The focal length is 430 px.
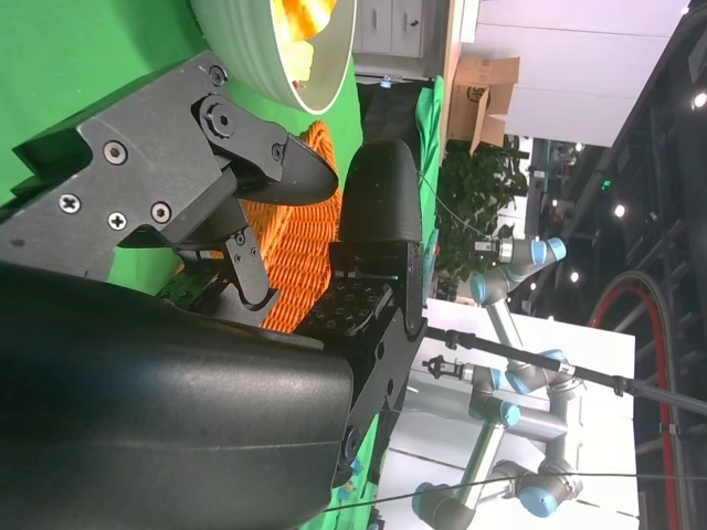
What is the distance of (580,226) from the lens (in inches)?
217.17

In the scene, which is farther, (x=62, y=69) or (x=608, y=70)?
(x=608, y=70)

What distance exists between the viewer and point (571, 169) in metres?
5.603

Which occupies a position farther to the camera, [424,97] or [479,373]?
[479,373]

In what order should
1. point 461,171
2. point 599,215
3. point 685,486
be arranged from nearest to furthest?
point 685,486
point 461,171
point 599,215

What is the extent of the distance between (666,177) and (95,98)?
5342mm

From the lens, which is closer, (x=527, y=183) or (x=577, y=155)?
(x=527, y=183)

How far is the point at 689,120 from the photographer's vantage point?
160.16 inches

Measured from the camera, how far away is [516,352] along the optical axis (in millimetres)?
923

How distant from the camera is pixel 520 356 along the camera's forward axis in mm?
921

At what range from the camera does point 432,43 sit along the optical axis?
80.59 inches

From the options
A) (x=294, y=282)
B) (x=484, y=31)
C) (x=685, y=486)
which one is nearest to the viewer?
(x=294, y=282)

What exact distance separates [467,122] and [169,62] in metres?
2.279

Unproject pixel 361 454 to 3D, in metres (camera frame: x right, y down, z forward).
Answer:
(0.008, 0.454, 1.017)

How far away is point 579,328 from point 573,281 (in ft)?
12.725

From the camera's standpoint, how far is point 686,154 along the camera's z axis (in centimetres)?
407.8

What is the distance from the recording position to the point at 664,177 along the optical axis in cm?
440.0

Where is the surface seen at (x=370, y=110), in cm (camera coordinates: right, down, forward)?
(3.6, -45.3, 127.0)

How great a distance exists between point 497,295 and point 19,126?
1.639 m

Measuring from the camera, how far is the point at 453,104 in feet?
7.561

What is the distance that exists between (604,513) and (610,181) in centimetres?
469.7

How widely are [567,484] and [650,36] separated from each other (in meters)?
2.097

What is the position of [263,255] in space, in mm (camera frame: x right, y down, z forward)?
(-74, -6, 334)
